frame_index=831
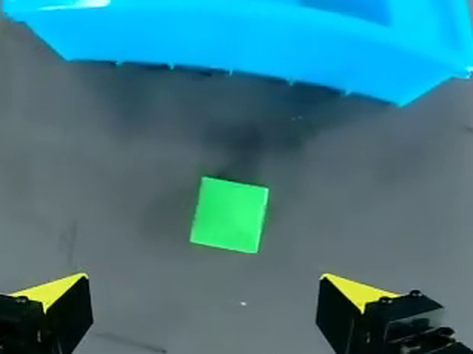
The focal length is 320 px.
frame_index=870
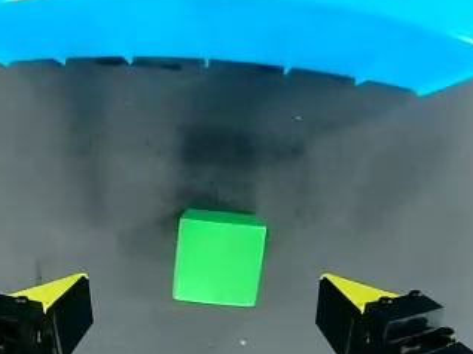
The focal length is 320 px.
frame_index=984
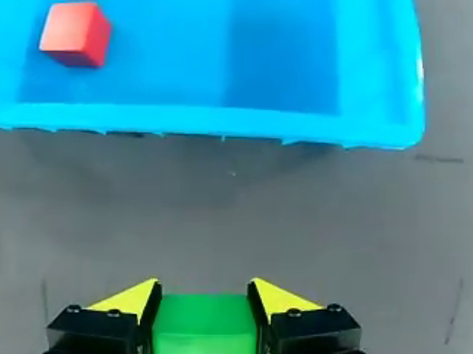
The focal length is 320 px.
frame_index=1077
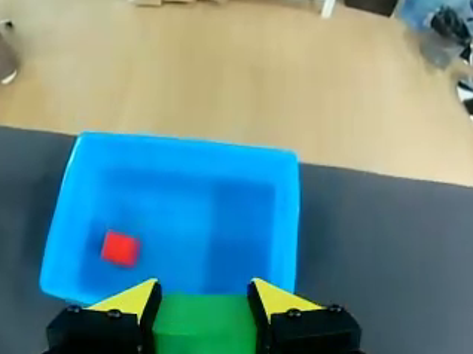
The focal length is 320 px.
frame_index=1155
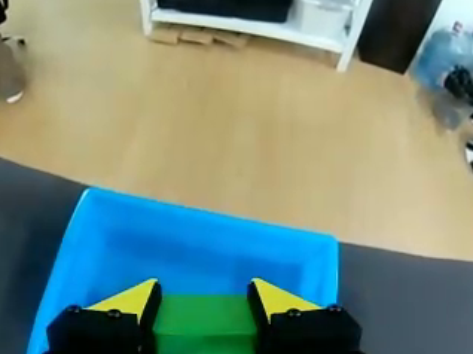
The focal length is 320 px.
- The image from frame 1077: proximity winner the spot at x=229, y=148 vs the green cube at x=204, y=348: the green cube at x=204, y=348
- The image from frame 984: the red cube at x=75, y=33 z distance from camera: 139 millimetres
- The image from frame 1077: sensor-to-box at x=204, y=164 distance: 327 millimetres
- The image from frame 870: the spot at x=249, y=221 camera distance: 116 millimetres
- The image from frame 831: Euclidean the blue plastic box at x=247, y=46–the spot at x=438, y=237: 160 millimetres
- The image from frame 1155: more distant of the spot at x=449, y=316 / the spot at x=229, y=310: the spot at x=449, y=316
